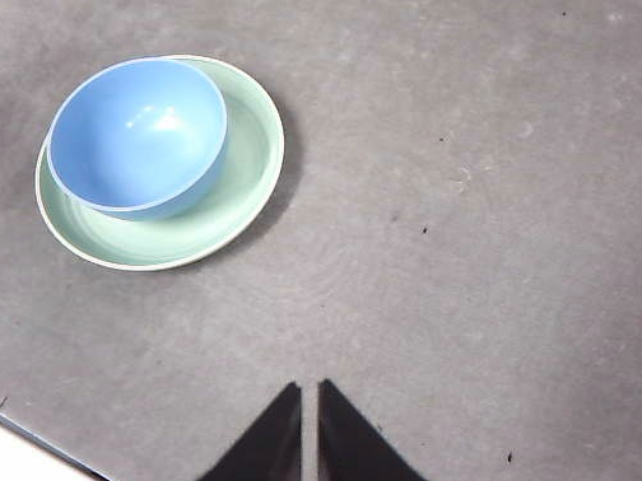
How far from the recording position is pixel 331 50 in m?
0.52

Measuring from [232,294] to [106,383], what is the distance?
0.355 feet

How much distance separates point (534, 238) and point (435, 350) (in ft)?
0.37

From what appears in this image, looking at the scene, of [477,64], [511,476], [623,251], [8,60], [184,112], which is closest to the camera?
[511,476]

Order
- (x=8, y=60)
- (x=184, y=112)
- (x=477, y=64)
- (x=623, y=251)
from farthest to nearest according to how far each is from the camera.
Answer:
(x=8, y=60), (x=477, y=64), (x=184, y=112), (x=623, y=251)

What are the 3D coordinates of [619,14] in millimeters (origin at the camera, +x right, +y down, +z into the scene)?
(254, -192, 505)

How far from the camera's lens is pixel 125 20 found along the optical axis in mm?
559

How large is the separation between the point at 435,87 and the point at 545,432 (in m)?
0.28

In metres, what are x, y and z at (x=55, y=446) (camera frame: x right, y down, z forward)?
(-0.182, 0.141, 0.385)

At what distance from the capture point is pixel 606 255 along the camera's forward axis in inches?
16.24

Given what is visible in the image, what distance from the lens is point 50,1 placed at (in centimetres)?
58.0

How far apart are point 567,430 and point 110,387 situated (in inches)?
12.09

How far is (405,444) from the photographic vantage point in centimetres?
36.7

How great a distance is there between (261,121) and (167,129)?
0.08 metres

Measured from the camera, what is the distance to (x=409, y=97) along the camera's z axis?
0.49m

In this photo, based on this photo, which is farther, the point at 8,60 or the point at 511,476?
the point at 8,60

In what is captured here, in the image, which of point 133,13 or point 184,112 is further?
point 133,13

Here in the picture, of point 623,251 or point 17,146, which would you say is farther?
point 17,146

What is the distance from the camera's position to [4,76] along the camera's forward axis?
1.775ft

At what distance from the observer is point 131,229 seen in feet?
1.47

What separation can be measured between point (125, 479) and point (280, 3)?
43.0 cm

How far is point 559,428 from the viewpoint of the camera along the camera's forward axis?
1.195 feet

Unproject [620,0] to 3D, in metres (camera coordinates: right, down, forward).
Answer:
(0.258, -0.207, 0.512)
